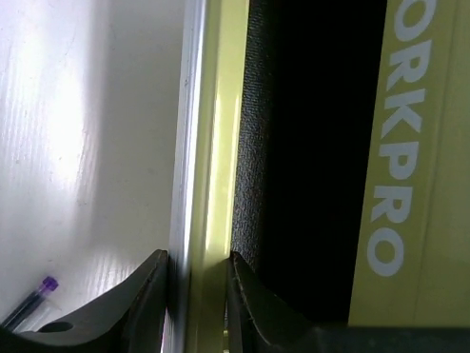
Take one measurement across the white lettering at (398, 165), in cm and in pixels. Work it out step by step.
True size ≈ 1.3 cm
Edges: (398, 143), (398, 179)
Size in the image = 179 - 143 = 36 px
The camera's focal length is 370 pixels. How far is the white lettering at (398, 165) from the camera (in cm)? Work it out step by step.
Distance = focal length · true size / size in the image = 370 · 1.3 / 36 = 13.4 cm
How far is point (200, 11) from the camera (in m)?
0.124
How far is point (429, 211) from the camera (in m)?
0.120
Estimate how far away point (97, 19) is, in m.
0.236
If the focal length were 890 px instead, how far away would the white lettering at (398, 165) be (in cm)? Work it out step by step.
Distance = focal length · true size / size in the image = 890 · 1.3 / 36 = 32.1 cm
